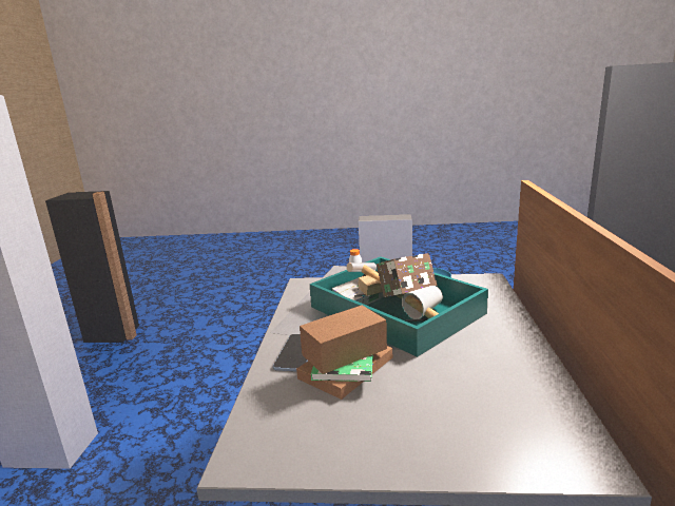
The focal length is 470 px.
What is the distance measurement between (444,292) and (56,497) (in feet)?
5.591

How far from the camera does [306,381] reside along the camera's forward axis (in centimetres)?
103.3

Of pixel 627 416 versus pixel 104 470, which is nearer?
pixel 627 416

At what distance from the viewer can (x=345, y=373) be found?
984mm

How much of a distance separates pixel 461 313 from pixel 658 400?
49.3 cm

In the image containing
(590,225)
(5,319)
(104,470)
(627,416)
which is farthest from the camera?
(104,470)

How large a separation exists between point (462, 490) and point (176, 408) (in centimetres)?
189.6

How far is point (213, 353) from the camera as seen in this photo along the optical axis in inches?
109.51

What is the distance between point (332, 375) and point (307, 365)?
0.280ft

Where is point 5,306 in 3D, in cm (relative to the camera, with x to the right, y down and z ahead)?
(-121.5, 19.5, 172.2)

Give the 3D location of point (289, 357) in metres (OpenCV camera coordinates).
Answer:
(-0.115, 0.251, 1.122)

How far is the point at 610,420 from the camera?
924 mm

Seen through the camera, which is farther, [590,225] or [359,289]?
[359,289]

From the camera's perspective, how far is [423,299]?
1247 mm

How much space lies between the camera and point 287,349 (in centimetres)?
115.9

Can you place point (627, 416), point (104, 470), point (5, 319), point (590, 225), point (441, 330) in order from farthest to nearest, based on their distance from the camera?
point (104, 470)
point (5, 319)
point (441, 330)
point (590, 225)
point (627, 416)

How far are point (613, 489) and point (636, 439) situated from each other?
0.147 m

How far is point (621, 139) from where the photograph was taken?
6.439ft

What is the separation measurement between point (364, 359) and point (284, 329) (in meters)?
0.320

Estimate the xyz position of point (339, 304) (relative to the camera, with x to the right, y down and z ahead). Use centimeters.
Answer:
(0.4, 14.0, 128.6)

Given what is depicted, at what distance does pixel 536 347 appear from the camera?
1.120 meters

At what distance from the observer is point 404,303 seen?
4.265 feet

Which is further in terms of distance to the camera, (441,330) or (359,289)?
(359,289)
